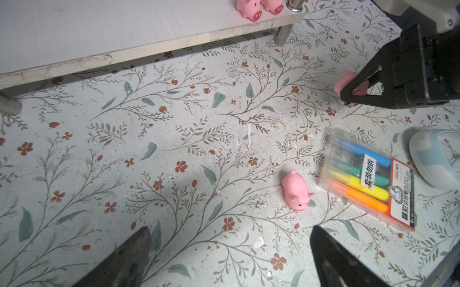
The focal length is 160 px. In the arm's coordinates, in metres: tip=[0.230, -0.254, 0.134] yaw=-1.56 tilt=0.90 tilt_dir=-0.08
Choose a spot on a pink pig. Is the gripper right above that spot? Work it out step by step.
Pink pig: at (297, 196)
Spot straight below the gripper: (217, 229)
Gap right in the picture: about 0.100 m
Gap up in the picture: about 0.035 m
Picture right, in the arm's axes = (cos(yaw), sin(yaw)) = (cos(-1.56), sin(-1.56)) = (0.011, -1.000)
Picture up, in the arm's axes = (-sin(yaw), cos(yaw)) = (1.000, 0.011)
Move = gap right * picture right + gap up * picture up = 0.100 * (0.011, -1.000) + 0.035 * (1.000, 0.011) = (0.036, -0.100) m
New position = tip + move = (0.230, -0.254) + (0.036, -0.100) = (0.266, -0.354) m
Distance to move = sqrt(0.036^2 + (-0.100)^2) = 0.106 m
Lined up (within 0.02 m)? 0.106 >= 0.02, so no
